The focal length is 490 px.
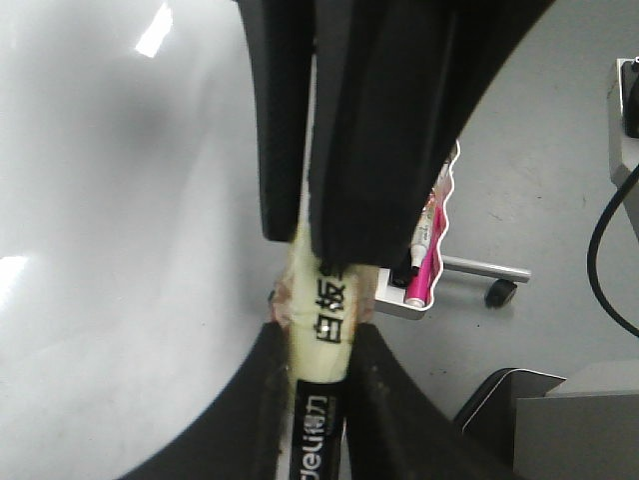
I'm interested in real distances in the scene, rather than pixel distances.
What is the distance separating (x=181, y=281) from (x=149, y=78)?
0.279 feet

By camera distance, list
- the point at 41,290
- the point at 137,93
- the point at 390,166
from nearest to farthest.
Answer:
the point at 390,166 < the point at 41,290 < the point at 137,93

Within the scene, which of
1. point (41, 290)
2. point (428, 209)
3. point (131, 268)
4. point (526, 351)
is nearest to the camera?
point (41, 290)

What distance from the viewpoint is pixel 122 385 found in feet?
0.55

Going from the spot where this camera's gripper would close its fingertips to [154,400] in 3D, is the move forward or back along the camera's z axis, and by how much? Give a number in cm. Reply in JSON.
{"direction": "forward", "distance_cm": 5.7}

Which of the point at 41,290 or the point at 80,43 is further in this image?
the point at 80,43

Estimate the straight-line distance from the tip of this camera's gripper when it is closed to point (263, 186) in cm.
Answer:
4.4

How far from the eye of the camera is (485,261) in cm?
122.6

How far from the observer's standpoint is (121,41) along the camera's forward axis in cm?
20.0

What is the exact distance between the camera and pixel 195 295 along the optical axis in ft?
0.64

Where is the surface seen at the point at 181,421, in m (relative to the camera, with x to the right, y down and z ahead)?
(-0.050, 0.072, 0.178)

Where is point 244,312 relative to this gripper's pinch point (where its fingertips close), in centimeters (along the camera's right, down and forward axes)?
(-3.2, 0.6, 9.2)

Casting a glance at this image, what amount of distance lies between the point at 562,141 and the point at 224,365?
56.45 inches

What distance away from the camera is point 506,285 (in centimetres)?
115.0

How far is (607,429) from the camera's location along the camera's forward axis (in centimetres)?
59.1

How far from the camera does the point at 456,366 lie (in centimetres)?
111.4

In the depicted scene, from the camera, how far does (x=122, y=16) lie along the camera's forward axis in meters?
0.20

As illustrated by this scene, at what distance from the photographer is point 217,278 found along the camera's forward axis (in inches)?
7.99

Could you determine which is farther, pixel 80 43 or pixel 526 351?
pixel 526 351

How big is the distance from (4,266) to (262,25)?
0.11 m

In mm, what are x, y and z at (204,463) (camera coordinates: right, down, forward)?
(-15, 31, 63)

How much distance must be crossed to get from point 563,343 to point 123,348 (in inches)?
46.44

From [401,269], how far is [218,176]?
23.4 cm

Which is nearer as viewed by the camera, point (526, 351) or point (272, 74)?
point (272, 74)

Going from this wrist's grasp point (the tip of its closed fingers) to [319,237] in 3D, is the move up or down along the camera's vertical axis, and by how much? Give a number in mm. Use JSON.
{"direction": "up", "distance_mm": 29}

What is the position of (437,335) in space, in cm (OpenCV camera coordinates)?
(27.2, 26.6, 114.0)
